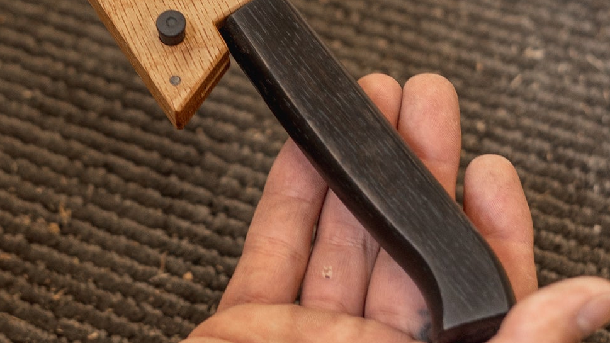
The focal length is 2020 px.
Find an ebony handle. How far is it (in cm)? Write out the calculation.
Location: (371, 169)
Endpoints: (247, 5), (493, 333)
Span in pixels = √((493 − 247)² + (333 − 5)²) = 410 px
Real span ≈ 12.2 cm
Depth = focal length × real span ÷ span in pixels = 2020 × 12.2 ÷ 410 = 60.1 cm
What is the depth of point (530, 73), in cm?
76.5
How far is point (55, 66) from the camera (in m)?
0.77
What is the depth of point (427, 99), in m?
0.63
